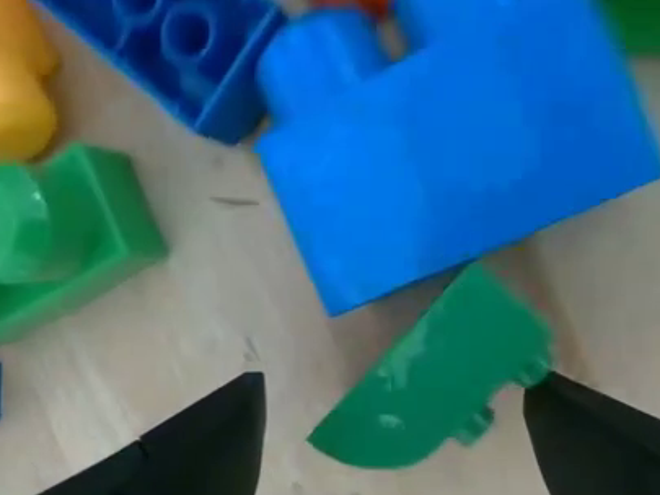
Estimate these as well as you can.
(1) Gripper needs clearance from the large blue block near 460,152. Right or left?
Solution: Left.
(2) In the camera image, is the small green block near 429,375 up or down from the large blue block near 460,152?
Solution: Down.
